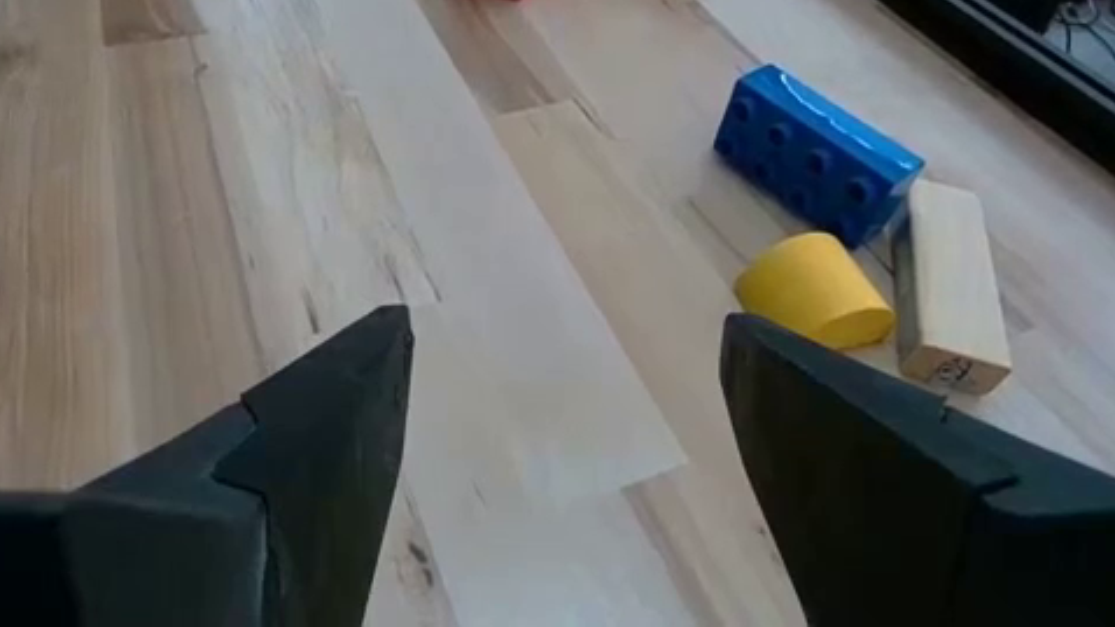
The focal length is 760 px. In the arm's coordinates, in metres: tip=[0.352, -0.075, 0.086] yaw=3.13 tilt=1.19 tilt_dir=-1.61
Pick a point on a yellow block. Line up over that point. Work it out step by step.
Yellow block: pixel (803, 287)
Spot straight below the gripper: (521, 594)
Offset right in the picture ≈ 0.081 m
Offset up in the picture ≈ 0.081 m
Picture right, in the arm's axes = (cos(yaw), sin(yaw)) = (cos(3.13), sin(3.13)) = (-1.000, 0.012)
Picture up, in the arm's axes = (-sin(yaw), cos(yaw)) = (-0.012, -1.000)
Move = offset right * picture right + offset up * picture up = 0.081 * (-1.000, 0.012) + 0.081 * (-0.012, -1.000) = (-0.082, -0.080) m
Target = tip + move = (0.352, -0.075) + (-0.082, -0.080) = (0.270, -0.155) m
Length of the move = sqrt((-0.082)^2 + (-0.080)^2) = 0.115 m
Lined up before moving (within 0.02 m)? 0.115 >= 0.02, so no
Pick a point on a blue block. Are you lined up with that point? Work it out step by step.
Blue block: pixel (819, 159)
Spot straight below the gripper: (521, 594)
Offset right in the picture ≈ 0.098 m
Offset up in the picture ≈ 0.128 m
Picture right, in the arm's axes = (cos(yaw), sin(yaw)) = (cos(3.13), sin(3.13)) = (-1.000, 0.012)
Picture up, in the arm's axes = (-sin(yaw), cos(yaw)) = (-0.012, -1.000)
Move = offset right * picture right + offset up * picture up = 0.098 * (-1.000, 0.012) + 0.128 * (-0.012, -1.000) = (-0.100, -0.127) m
Target = tip + move = (0.352, -0.075) + (-0.100, -0.127) = (0.252, -0.202) m
Length of the move = sqrt((-0.100)^2 + (-0.127)^2) = 0.162 m
Lined up (within 0.02 m)? 0.162 >= 0.02, so no
